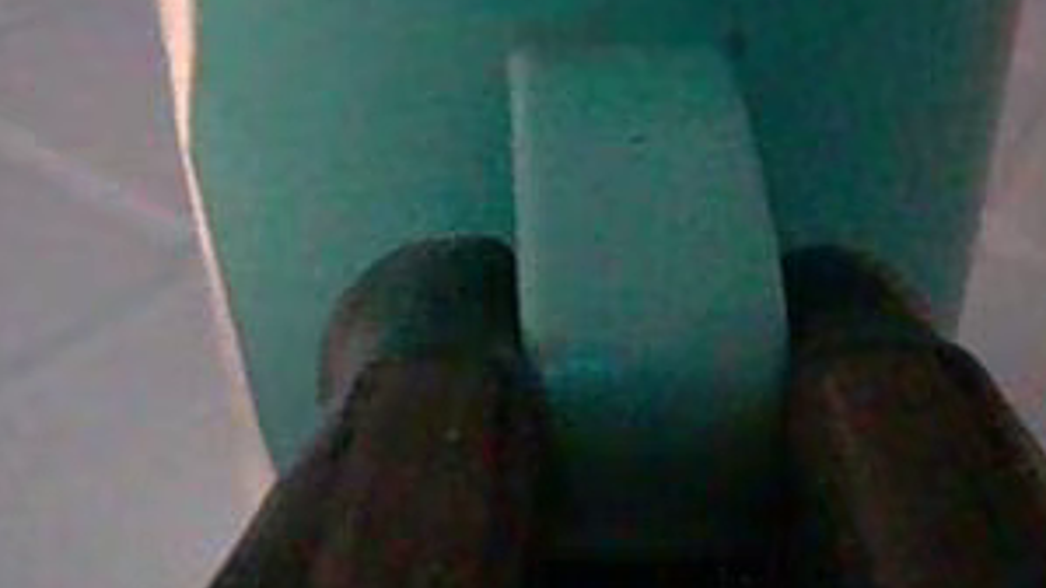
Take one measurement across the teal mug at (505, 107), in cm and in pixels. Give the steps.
True span ≈ 6.9 cm
Edges: (174, 82), (987, 145)
Span in the image = √((987 - 174)² + (145 - 82)²) = 815 px
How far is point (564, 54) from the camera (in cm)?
9.1
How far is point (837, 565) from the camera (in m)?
0.066
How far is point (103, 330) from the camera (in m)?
0.226
